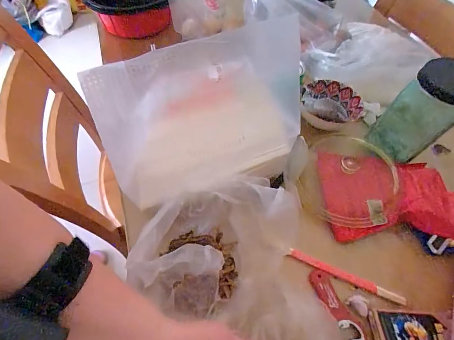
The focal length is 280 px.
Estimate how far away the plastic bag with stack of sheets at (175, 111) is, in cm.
35.4
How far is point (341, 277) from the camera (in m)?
0.389
